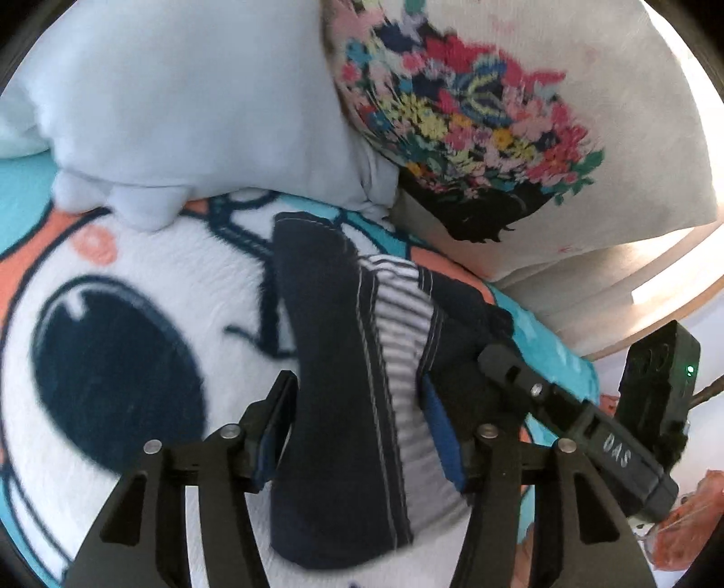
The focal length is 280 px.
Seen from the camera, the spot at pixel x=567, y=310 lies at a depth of fifteen inches.
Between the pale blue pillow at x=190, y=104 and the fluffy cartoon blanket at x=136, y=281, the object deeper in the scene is the fluffy cartoon blanket.
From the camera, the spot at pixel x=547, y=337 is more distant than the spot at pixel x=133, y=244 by ten inches.
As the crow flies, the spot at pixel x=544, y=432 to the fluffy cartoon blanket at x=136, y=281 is seventeen inches.
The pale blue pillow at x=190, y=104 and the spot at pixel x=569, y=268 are seventeen inches apart.
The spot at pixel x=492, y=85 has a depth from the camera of four inches.
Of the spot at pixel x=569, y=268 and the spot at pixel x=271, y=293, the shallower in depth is the spot at pixel x=271, y=293.
